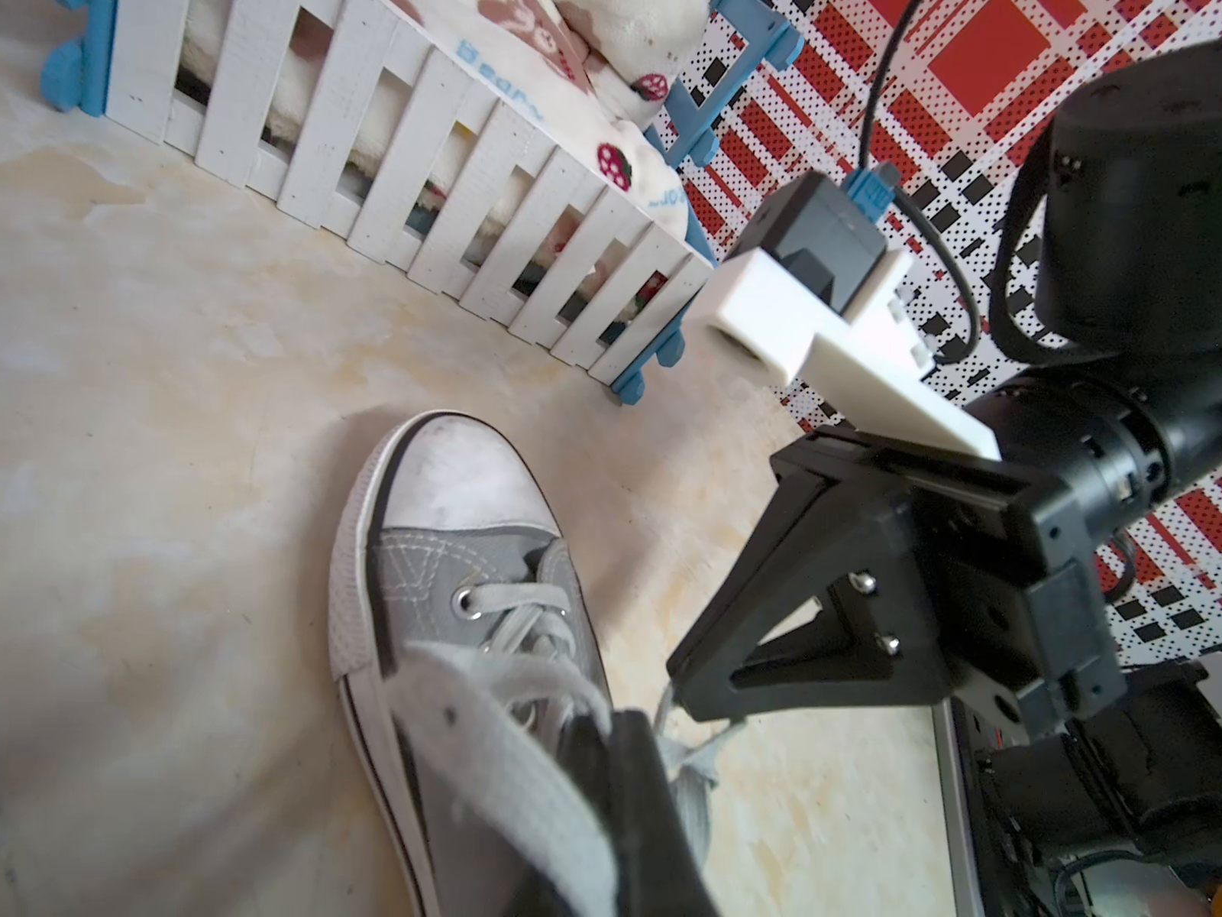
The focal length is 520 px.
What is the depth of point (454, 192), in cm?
24.9
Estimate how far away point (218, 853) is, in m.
0.117
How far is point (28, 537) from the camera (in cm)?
12.6
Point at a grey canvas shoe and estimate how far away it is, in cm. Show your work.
Location: (465, 517)
Opposite edges: (347, 715), (595, 641)
Span in the image = √((595 − 347)² + (715 − 641)²) = 259 px
True span ≈ 7.6 cm
Depth = focal length × true span ÷ span in the image = 520 × 7.6 ÷ 259 = 15.3 cm
